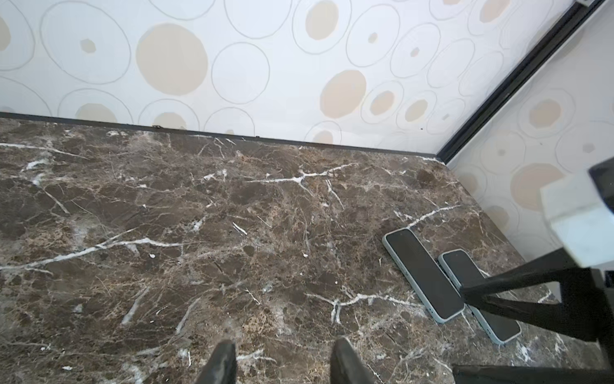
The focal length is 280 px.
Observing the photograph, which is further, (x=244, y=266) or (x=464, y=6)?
(x=464, y=6)

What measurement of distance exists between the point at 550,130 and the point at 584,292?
25.47 inches

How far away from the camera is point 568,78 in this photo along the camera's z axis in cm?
66.4

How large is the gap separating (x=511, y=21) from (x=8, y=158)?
2.916ft

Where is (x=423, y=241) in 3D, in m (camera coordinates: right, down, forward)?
(0.221, 0.089, 0.554)

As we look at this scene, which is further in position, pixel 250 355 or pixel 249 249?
pixel 249 249

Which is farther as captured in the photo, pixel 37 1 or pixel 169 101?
pixel 169 101

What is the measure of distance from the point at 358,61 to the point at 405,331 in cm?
44.9

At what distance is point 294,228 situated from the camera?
436mm

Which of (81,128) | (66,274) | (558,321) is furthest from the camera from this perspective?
(81,128)

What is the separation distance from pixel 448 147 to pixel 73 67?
2.921ft

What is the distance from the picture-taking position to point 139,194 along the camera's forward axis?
35.8 centimetres

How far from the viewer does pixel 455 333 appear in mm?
438

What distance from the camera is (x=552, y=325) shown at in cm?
21.1

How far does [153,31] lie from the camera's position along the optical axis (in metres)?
0.384

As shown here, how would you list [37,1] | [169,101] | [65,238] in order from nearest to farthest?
[65,238]
[37,1]
[169,101]

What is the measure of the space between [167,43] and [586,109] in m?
0.823

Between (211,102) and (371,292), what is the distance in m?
0.404

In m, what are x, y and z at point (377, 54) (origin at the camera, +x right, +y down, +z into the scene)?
(0.133, -0.248, 0.557)

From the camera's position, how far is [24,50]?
33.7 centimetres

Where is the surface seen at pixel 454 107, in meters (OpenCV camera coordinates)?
(0.374, -0.202, 0.756)

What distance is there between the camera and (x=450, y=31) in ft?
1.899

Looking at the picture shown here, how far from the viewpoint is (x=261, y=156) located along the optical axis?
0.513m
